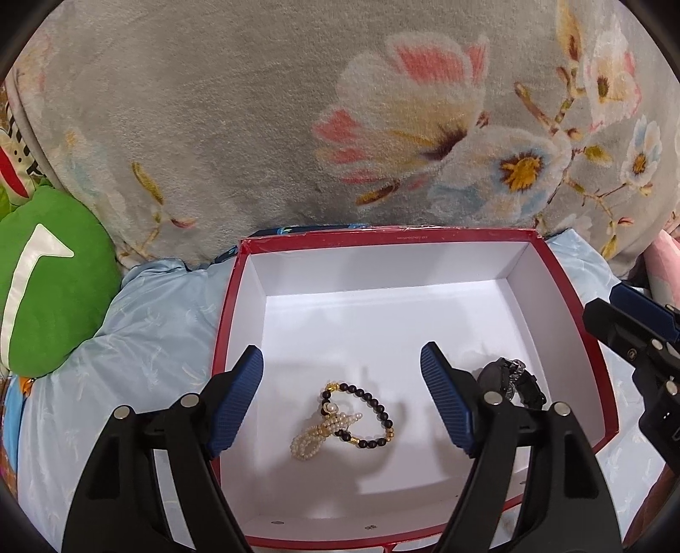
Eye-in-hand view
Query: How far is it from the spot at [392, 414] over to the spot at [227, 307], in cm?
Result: Roughly 17.2 cm.
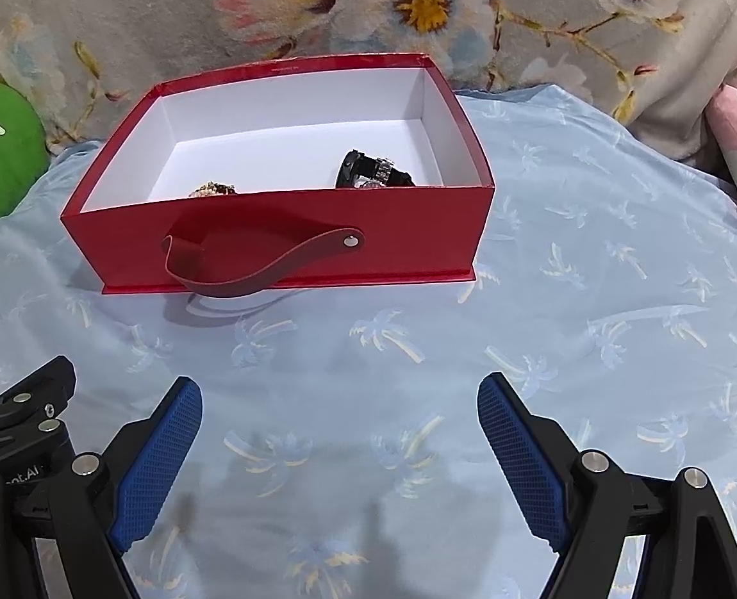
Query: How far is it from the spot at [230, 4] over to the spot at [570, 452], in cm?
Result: Roughly 53.4 cm.
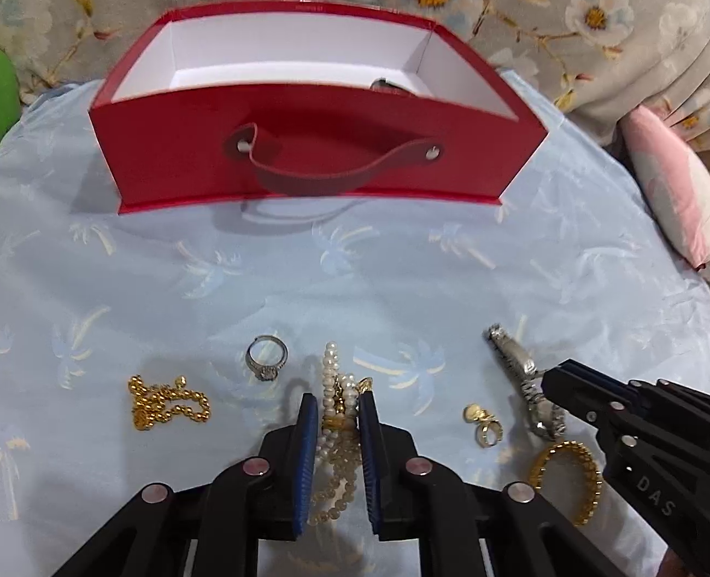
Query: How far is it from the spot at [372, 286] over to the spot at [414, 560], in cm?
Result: Roughly 15.2 cm.
